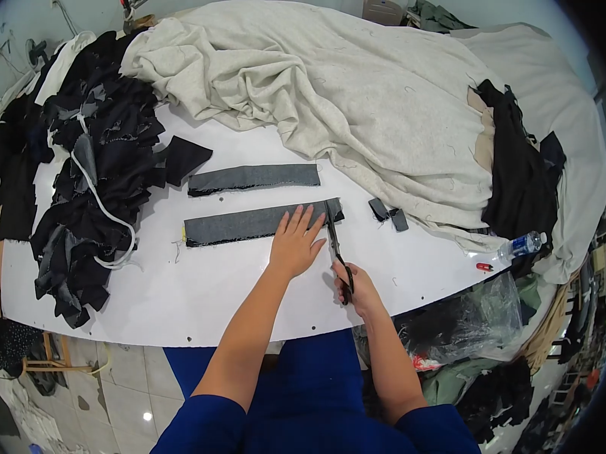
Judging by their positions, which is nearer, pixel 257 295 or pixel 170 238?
pixel 257 295

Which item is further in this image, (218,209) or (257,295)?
(218,209)

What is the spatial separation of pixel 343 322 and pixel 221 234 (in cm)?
32.7

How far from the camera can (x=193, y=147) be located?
540 mm

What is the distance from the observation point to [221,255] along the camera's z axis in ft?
1.56

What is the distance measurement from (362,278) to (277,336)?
0.21 meters

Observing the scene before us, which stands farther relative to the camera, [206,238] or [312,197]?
[312,197]

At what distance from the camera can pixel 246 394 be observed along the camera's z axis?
0.810ft

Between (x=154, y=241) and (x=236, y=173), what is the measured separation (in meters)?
0.25

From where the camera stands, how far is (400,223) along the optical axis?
1.843 ft

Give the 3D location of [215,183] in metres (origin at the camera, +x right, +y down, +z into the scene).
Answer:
(-0.201, -0.102, 0.508)

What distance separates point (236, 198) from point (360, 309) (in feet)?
1.17

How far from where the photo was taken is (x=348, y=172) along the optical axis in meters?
0.57

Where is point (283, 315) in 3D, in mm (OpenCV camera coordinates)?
(-38, 185, 461)

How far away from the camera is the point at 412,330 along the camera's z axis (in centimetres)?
88.8

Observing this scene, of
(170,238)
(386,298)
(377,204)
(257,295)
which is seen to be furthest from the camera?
(377,204)

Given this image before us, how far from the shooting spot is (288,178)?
0.54 meters

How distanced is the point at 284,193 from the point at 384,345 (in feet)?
1.27

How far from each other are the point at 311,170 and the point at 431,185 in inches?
12.83

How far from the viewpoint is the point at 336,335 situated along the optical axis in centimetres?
53.7

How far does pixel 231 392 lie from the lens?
0.753ft

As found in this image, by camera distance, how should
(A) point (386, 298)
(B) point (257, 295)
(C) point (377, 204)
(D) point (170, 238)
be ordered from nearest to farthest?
1. (B) point (257, 295)
2. (D) point (170, 238)
3. (A) point (386, 298)
4. (C) point (377, 204)

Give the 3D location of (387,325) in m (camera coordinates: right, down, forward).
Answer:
(0.157, 0.177, 0.377)
